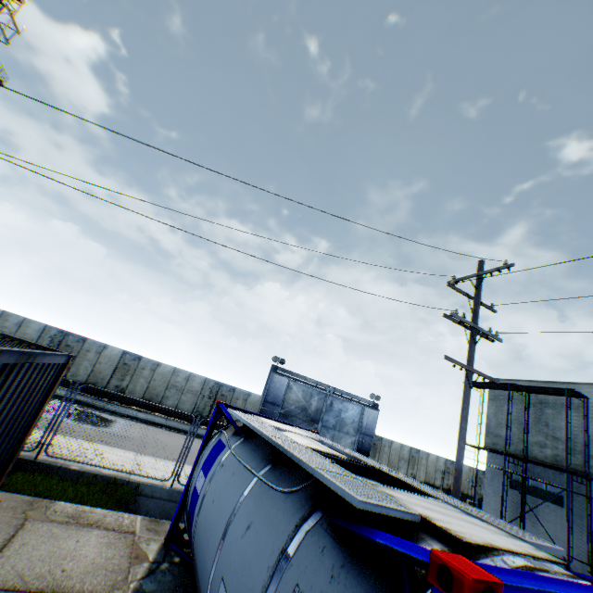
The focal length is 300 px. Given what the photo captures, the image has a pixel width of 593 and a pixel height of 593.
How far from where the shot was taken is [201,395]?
74.2 feet

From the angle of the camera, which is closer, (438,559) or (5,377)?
(438,559)

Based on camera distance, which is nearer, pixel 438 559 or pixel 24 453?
pixel 438 559

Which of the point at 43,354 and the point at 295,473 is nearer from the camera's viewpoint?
the point at 295,473

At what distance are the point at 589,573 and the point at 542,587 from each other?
2182cm

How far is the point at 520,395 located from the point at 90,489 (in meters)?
25.0

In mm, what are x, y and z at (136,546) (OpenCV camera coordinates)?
(-3215, 5024, 5965)

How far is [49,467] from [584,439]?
25.2 metres

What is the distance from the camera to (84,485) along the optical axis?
7828mm

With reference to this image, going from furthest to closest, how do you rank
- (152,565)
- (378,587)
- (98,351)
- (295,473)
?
1. (98,351)
2. (152,565)
3. (295,473)
4. (378,587)

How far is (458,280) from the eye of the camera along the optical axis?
10.8 m

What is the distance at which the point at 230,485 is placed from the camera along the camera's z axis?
461 centimetres

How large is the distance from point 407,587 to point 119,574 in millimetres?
5897

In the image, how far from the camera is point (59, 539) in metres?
5.42

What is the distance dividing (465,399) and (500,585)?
855 centimetres

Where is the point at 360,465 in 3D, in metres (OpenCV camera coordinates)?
(1.03, 2.71, 4.75)

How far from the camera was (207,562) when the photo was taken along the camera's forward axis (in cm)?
403

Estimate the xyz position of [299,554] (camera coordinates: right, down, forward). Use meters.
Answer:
(0.03, 2.32, 2.66)

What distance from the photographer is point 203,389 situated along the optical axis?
896 inches

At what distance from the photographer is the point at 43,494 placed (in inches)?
264

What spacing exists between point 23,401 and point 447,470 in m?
36.6

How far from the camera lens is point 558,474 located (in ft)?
57.4

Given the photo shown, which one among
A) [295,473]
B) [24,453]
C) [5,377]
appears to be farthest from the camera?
[24,453]
